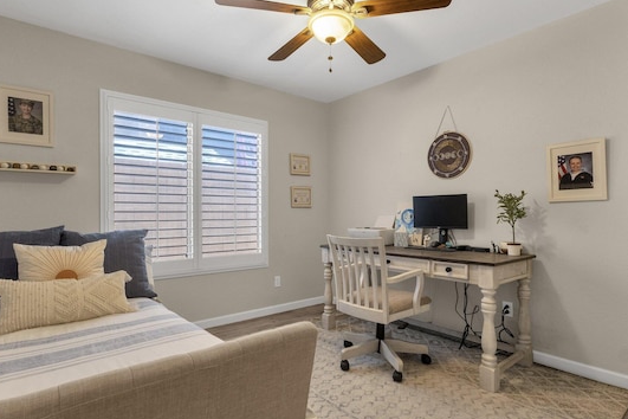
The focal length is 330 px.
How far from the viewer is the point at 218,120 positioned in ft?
11.2

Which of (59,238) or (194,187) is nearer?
(59,238)

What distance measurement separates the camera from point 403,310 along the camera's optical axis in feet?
7.97

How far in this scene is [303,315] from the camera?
375cm

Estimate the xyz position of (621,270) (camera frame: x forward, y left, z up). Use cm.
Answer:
(227, -206, -41)

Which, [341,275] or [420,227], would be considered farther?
[420,227]

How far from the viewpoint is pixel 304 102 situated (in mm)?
4197

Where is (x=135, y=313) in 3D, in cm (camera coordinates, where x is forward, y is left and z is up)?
(177, 97, -56)

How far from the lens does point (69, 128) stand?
260cm

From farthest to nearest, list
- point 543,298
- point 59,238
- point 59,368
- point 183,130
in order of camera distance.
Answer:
point 183,130 → point 543,298 → point 59,238 → point 59,368

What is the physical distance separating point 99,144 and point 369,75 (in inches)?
105

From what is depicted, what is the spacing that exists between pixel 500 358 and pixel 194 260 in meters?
2.79

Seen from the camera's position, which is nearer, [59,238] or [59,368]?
[59,368]

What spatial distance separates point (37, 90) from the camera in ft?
8.07

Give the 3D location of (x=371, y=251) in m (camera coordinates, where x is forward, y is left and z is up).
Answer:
(2.30, -0.40, -0.29)

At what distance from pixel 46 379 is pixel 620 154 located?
332cm

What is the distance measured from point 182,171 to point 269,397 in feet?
9.01

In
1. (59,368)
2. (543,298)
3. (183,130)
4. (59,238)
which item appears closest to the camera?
(59,368)

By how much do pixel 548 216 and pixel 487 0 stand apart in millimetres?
1617

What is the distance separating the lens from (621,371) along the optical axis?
2.26 metres

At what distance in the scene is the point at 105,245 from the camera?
2.05 m

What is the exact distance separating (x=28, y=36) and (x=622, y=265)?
4.53 meters

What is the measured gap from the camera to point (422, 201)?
127 inches
